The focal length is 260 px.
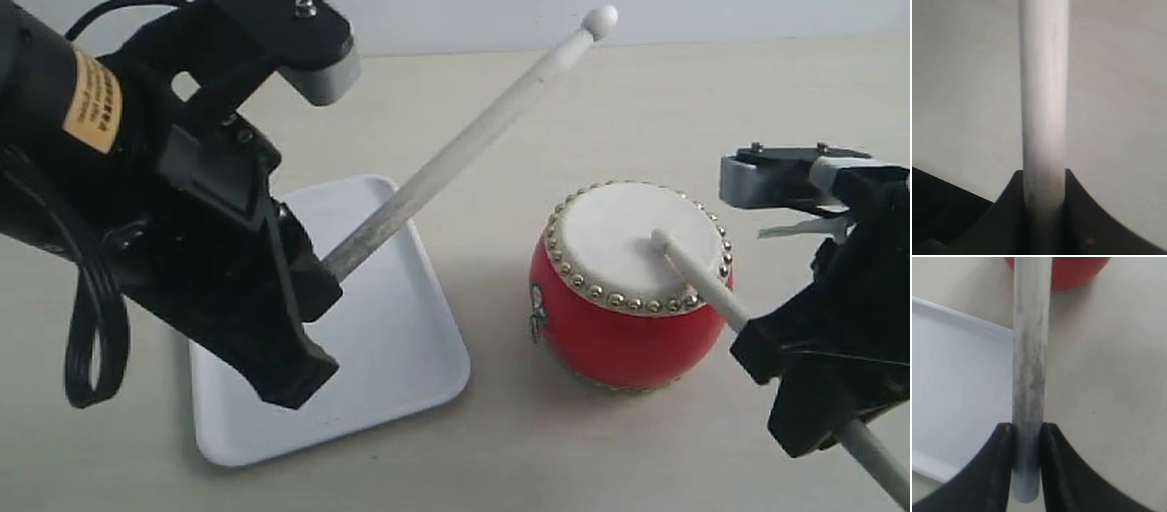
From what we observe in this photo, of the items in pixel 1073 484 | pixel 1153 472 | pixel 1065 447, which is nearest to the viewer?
pixel 1073 484

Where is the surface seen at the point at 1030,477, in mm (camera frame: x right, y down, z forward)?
(-4, 38, 111)

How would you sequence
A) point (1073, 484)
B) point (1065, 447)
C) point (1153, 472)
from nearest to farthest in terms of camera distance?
point (1073, 484), point (1065, 447), point (1153, 472)

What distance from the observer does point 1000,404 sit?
1.028 ft

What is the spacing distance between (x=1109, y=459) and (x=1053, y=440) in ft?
0.751

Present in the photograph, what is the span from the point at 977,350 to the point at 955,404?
2.78 inches

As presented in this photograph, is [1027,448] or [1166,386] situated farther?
[1166,386]

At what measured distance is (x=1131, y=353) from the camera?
0.318 metres

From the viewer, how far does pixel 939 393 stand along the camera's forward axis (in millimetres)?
316

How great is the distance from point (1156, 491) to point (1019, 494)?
24.3 cm

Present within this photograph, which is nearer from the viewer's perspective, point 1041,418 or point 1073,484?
point 1073,484

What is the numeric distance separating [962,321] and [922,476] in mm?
191

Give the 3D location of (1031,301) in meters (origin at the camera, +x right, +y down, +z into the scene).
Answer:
(-0.003, -0.032, 0.099)

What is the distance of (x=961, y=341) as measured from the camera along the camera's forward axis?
32.2 centimetres

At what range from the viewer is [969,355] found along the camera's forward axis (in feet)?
1.050

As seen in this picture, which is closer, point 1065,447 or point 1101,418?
point 1065,447

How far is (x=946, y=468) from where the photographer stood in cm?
30.7

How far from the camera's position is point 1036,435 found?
0.110 metres

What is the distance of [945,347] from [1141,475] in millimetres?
274

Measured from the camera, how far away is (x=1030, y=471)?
111mm

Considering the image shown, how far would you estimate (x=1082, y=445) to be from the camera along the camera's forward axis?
12.13 inches

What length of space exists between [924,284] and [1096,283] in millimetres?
222

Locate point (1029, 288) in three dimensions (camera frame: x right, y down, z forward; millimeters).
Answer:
(-4, -36, 97)
